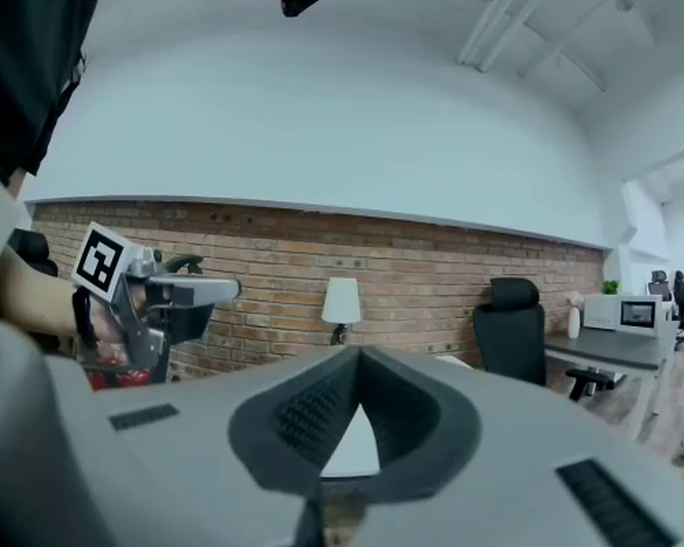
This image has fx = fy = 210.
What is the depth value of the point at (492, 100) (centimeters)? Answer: 95.6
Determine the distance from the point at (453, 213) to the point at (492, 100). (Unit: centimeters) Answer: 110.0
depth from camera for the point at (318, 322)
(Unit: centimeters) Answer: 96.5
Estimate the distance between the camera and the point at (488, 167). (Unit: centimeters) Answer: 92.0
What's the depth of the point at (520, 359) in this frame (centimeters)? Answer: 85.0
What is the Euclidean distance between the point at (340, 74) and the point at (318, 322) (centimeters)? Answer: 136.3
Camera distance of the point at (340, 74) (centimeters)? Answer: 86.6
